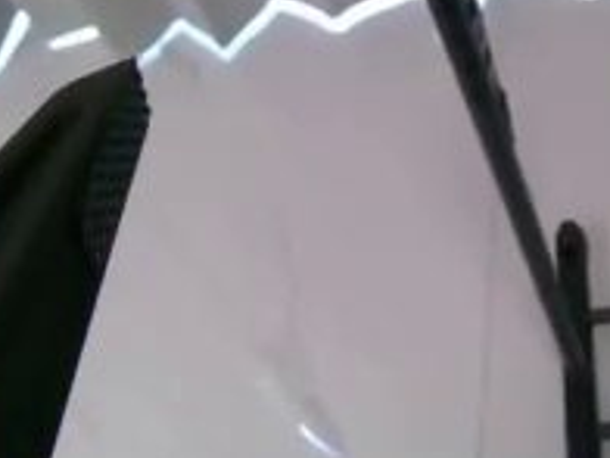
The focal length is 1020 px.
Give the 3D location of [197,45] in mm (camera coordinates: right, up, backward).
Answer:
(-166, 296, -1633)

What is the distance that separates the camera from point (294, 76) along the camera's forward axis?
5.051 feet

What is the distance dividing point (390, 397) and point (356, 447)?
0.229 feet

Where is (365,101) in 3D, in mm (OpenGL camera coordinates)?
(93, 187, -1471)

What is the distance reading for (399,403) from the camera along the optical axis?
1226 millimetres

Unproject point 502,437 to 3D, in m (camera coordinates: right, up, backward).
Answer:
(0.229, -0.237, -1.161)

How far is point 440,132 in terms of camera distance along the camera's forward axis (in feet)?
4.59

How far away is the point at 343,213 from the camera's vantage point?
1390 millimetres

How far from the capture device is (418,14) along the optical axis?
4.928ft

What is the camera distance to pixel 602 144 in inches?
51.33

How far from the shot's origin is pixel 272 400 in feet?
4.22

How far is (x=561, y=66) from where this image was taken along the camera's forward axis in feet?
4.54

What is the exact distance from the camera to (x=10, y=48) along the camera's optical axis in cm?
178.0

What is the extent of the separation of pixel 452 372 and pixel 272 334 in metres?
0.25
